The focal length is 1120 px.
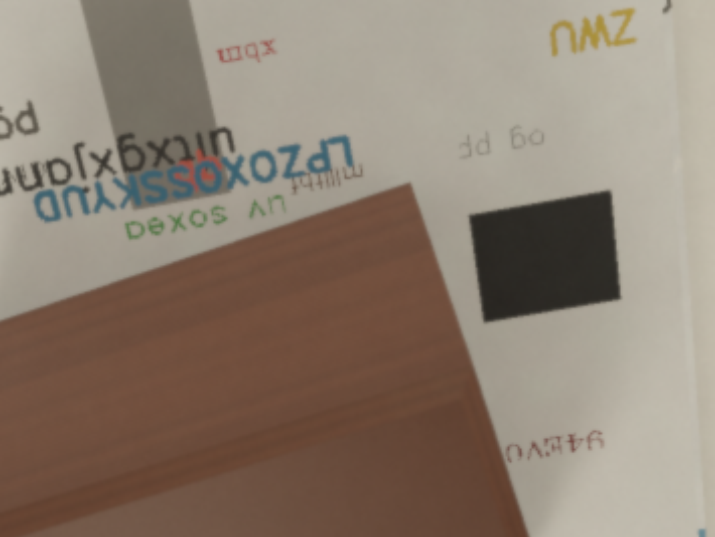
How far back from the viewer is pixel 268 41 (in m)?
0.090

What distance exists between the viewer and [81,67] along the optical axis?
90 millimetres

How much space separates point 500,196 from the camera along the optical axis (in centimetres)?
9.5

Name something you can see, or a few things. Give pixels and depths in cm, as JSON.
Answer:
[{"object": "book", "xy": [71, 115], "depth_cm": 9.1}]

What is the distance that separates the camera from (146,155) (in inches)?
3.66

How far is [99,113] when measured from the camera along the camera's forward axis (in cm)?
9.2

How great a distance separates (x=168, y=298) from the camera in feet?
0.281
